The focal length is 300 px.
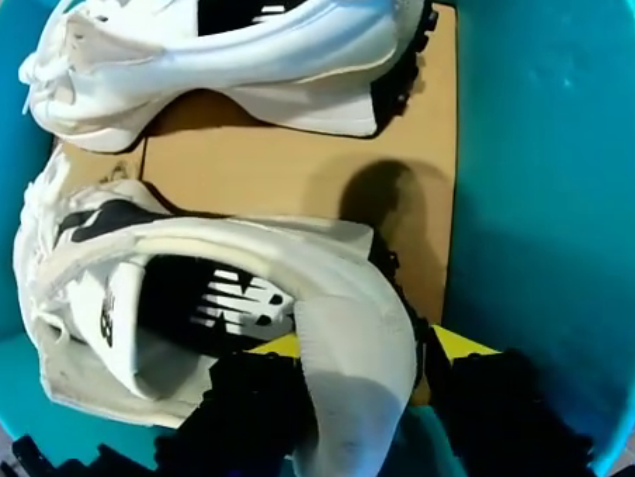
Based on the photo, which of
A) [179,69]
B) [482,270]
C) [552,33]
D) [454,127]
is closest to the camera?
[552,33]

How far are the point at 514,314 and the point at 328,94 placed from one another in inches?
4.89

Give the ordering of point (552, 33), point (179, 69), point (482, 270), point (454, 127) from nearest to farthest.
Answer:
point (552, 33) < point (179, 69) < point (482, 270) < point (454, 127)

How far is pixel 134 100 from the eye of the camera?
0.390 feet

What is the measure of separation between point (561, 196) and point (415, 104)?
11.6 cm

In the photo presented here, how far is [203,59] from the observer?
0.084 m

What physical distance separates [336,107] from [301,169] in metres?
0.043

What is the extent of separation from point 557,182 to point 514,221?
0.029 m

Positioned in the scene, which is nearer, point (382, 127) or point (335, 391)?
point (335, 391)

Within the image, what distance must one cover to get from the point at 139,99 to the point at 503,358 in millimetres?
189

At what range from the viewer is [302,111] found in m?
0.144

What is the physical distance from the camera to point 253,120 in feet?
0.553

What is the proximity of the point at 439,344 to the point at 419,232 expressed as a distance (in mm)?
81

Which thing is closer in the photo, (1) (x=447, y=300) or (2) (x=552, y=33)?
(2) (x=552, y=33)

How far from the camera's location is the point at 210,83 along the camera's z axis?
10.1cm

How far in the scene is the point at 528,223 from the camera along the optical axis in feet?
0.272

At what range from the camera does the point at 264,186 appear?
171 millimetres

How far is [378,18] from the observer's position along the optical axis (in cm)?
7.6

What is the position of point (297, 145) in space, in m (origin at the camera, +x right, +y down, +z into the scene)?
(-0.013, -0.053, 0.167)

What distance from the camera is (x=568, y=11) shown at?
0.147ft

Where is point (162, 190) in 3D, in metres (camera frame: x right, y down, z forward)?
(-0.107, -0.030, 0.179)

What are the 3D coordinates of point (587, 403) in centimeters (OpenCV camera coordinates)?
(6.6, 4.6, 4.3)

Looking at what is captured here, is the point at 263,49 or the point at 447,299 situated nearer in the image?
the point at 263,49
